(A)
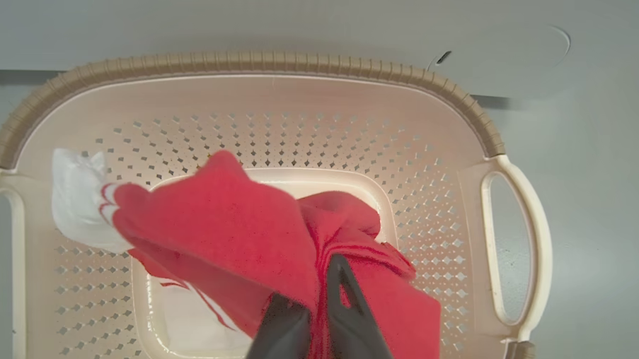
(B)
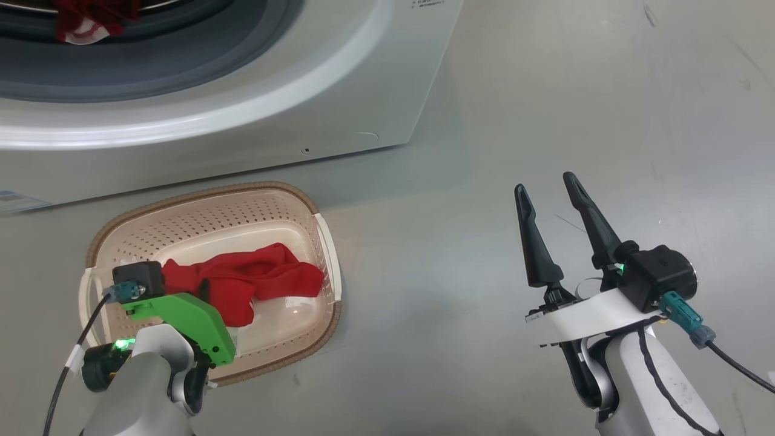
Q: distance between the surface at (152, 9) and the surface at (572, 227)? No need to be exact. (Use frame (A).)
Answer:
47 cm
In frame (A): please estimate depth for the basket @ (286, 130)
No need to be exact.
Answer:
25 cm
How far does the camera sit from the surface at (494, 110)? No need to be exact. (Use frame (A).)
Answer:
41 cm
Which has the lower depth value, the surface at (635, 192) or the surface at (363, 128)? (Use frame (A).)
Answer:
the surface at (363, 128)
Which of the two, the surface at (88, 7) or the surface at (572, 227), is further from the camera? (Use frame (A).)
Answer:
the surface at (572, 227)
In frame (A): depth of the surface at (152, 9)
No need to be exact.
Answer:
21 cm
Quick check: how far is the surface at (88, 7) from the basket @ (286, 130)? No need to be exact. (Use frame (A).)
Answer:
14 cm
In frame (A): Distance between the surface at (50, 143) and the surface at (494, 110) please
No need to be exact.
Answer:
42 cm
